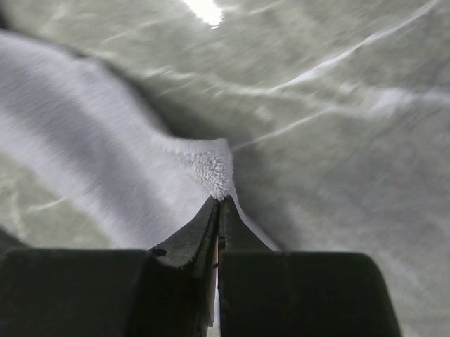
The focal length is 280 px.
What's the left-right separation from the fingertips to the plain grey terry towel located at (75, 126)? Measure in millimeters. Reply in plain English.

The lateral move that lines the hand up with the plain grey terry towel located at (75, 126) is 96 mm to the left.

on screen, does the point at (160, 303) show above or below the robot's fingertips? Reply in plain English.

The point at (160, 303) appears below the robot's fingertips in the photo.

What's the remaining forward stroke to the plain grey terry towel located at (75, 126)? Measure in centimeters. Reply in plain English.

The approach-axis offset between the TCP and the plain grey terry towel located at (75, 126) is 5.2 cm.

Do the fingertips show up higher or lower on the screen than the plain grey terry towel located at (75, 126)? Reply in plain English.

In the picture, the fingertips appear lower than the plain grey terry towel located at (75, 126).

